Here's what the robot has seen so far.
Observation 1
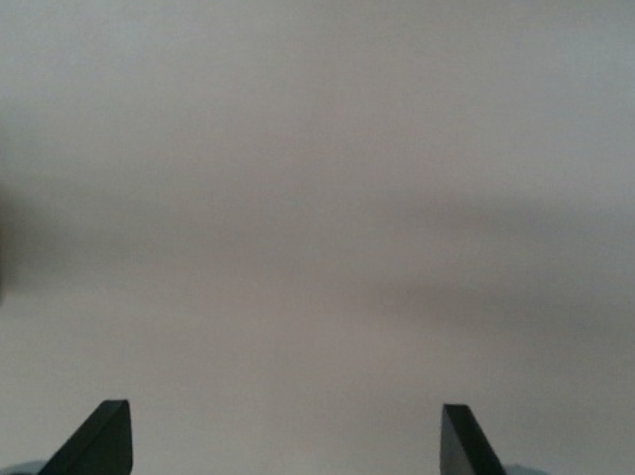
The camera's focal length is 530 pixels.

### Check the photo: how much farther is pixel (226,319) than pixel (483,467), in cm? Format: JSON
{"estimate_cm": 42.0}

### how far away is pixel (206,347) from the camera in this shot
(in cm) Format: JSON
{"estimate_cm": 54.6}

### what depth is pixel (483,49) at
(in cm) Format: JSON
{"estimate_cm": 45.8}

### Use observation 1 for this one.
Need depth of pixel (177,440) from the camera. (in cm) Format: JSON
{"estimate_cm": 57.8}

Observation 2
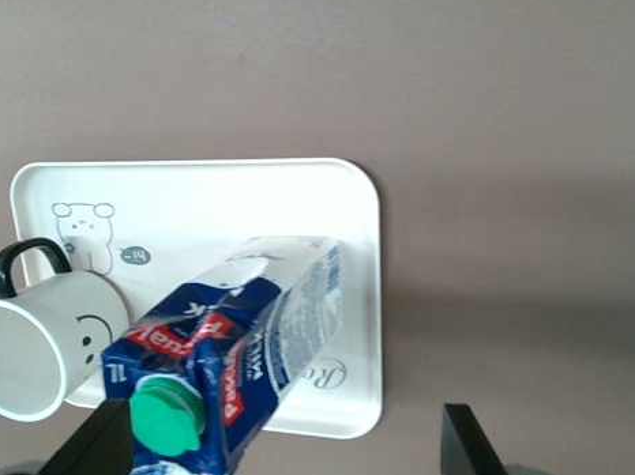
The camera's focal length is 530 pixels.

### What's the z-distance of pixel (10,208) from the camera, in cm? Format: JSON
{"estimate_cm": 45.7}

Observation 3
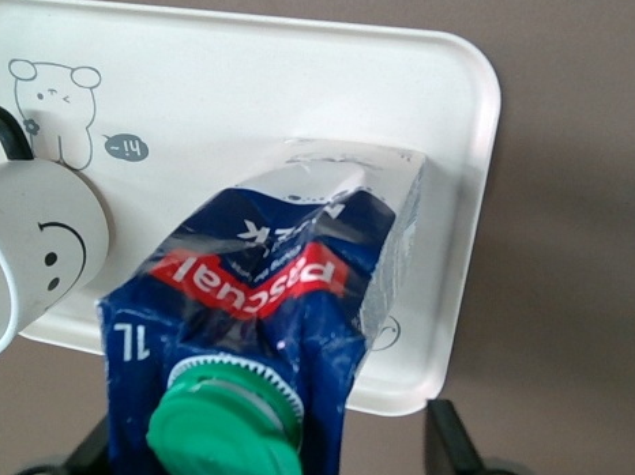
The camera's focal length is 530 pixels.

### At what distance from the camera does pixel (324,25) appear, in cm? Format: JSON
{"estimate_cm": 25.6}

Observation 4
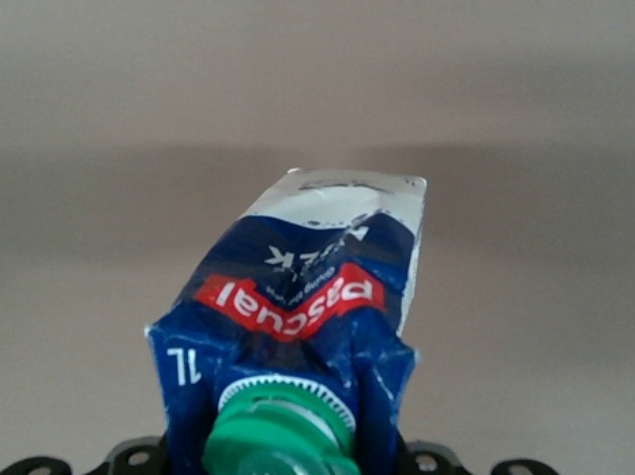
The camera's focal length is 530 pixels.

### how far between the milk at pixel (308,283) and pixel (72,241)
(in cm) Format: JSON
{"estimate_cm": 38.2}

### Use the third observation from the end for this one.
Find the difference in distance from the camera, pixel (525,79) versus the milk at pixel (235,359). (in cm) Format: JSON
{"estimate_cm": 9.3}

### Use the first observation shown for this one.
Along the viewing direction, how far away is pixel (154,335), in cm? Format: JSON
{"estimate_cm": 54.3}

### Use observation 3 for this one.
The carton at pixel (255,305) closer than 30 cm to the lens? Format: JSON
{"estimate": true}

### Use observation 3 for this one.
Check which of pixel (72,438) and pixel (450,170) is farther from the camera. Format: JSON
{"estimate": "pixel (72,438)"}

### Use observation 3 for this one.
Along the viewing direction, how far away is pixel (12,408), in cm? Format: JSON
{"estimate_cm": 41.0}

